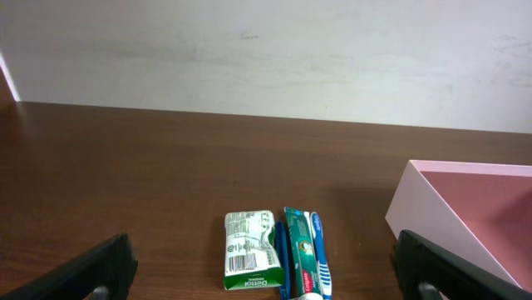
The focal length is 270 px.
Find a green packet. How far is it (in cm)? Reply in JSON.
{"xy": [253, 269], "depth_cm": 24.1}
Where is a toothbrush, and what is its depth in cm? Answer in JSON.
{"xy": [326, 282], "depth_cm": 25.6}
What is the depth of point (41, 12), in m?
0.52
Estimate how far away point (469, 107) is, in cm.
61.9
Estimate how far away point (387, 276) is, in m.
0.28
